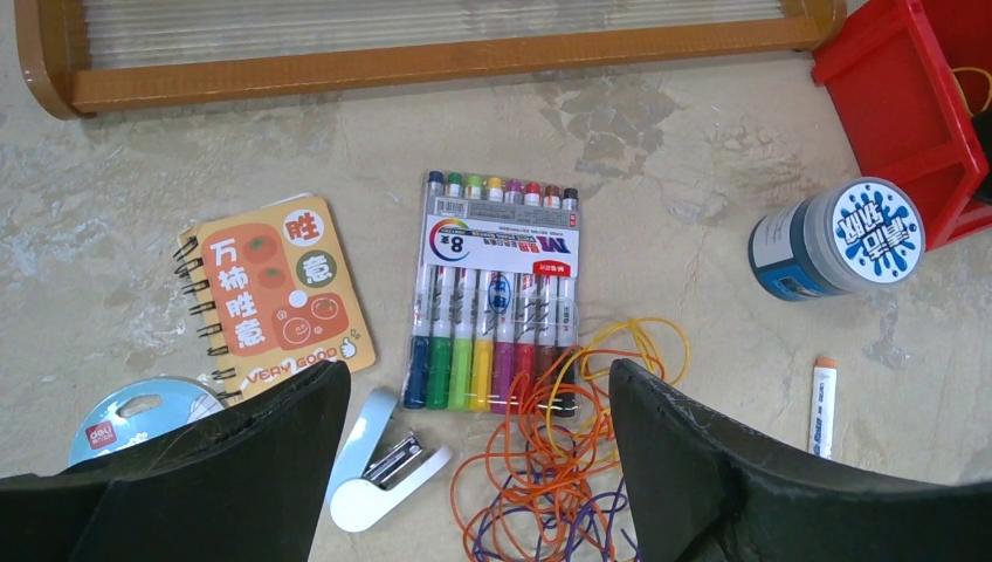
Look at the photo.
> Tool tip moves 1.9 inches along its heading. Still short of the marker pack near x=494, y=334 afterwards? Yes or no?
Yes
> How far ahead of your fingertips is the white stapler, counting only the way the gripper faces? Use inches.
0.5 inches
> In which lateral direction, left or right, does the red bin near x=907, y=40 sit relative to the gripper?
Right
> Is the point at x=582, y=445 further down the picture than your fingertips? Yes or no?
Yes
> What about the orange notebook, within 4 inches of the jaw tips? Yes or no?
No
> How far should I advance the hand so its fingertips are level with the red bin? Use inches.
10.0 inches
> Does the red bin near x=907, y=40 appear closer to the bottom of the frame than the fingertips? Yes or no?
No
